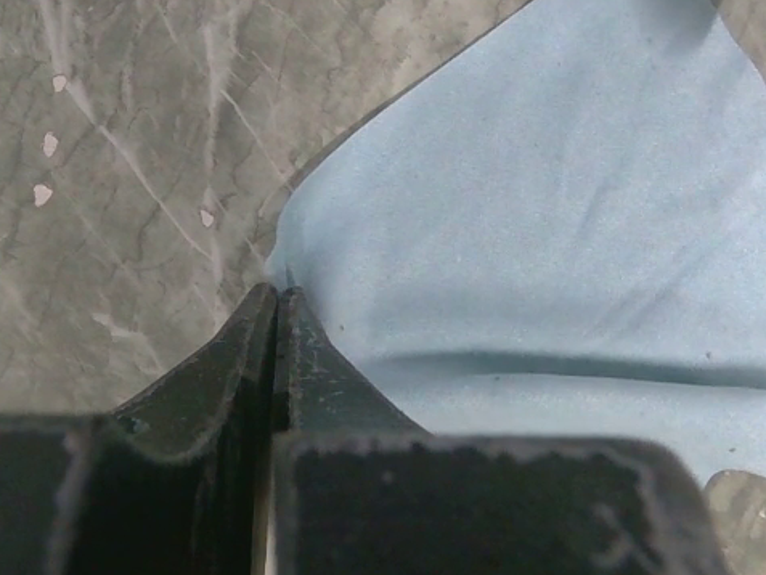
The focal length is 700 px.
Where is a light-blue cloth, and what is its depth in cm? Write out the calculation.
Position in the image: (582, 259)
Edge pixels: (440, 68), (728, 467)
Size in pixels = √((728 - 440)² + (467 - 68)²) = 492 px
Actual size ≈ 11.7 cm
Distance = focal length · actual size / size in pixels = 700 · 11.7 / 492 = 16.6 cm
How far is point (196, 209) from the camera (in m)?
0.152
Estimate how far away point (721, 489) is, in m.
0.165
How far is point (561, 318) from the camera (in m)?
0.160
